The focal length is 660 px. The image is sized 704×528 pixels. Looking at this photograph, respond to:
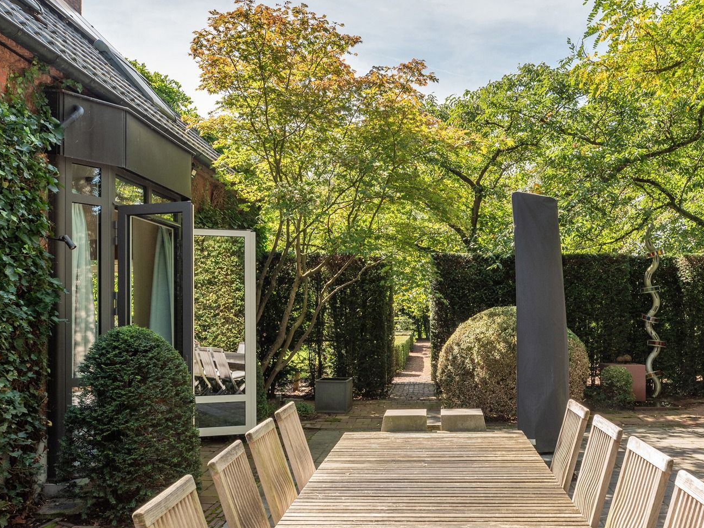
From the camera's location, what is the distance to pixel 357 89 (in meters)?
7.72

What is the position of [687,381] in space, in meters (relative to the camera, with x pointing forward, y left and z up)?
(10.15, -5.44, -1.90)

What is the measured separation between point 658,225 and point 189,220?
8.64 meters

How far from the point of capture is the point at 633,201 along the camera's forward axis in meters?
11.9

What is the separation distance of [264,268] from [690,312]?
6.79 metres

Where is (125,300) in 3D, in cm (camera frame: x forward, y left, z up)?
(640, 207, -34)

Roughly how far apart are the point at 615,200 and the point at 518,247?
5.82 metres

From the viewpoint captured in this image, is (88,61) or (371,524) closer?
(371,524)

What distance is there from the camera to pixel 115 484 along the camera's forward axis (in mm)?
4563

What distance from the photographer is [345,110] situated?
7823 mm

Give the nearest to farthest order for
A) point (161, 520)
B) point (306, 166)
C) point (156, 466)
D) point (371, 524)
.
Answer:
point (161, 520) → point (371, 524) → point (156, 466) → point (306, 166)

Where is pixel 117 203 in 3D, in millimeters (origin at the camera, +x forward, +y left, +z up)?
(6457, 2149, 551)

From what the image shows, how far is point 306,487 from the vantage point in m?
2.85

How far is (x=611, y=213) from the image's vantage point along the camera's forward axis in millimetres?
10781

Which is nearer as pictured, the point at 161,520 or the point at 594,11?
the point at 161,520

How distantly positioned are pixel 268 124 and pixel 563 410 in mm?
4745

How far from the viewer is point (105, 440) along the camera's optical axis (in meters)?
4.62

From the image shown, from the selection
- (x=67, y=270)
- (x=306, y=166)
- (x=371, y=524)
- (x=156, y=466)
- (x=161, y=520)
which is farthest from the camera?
(x=306, y=166)

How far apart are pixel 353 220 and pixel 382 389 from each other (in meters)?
2.98

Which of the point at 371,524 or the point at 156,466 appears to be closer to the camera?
the point at 371,524

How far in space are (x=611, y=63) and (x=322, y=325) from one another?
6.44 m

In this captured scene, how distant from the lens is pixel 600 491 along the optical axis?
271 cm

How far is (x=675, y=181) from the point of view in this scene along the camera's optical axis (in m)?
11.9
